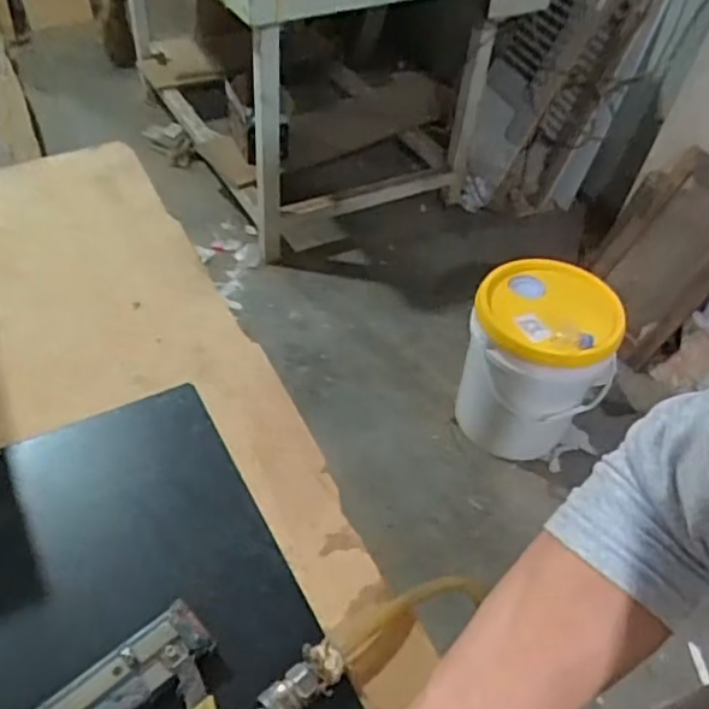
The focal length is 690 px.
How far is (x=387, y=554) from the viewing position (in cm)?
146.7

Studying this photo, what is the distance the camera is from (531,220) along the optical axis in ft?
7.632

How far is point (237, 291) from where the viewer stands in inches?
76.53

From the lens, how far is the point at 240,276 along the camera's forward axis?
201.9 centimetres

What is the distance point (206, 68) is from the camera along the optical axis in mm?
2393

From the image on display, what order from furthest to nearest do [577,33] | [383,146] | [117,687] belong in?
[383,146], [577,33], [117,687]

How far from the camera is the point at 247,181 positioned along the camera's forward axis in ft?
6.745

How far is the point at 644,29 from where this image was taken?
2.013m

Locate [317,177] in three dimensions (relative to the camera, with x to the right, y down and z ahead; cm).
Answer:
(-12.3, -56.9, 225.5)

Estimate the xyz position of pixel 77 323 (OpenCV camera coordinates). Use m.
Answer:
(-0.279, -0.032, 0.681)

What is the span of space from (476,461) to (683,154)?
988mm

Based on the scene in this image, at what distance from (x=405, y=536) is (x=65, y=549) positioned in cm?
105.3

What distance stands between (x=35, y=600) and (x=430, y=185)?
1.939m

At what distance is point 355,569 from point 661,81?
76.83 inches

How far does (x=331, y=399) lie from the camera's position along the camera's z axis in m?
1.693

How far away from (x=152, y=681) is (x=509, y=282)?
121.9cm

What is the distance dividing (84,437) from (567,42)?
6.622ft

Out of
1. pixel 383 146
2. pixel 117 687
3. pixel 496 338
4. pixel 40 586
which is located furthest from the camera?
pixel 383 146

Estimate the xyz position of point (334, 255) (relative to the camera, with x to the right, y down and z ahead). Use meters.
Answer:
(-0.064, -0.297, 2.105)

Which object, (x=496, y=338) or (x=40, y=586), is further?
(x=496, y=338)

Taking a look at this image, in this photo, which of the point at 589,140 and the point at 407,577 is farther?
the point at 589,140

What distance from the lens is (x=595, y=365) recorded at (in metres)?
1.401
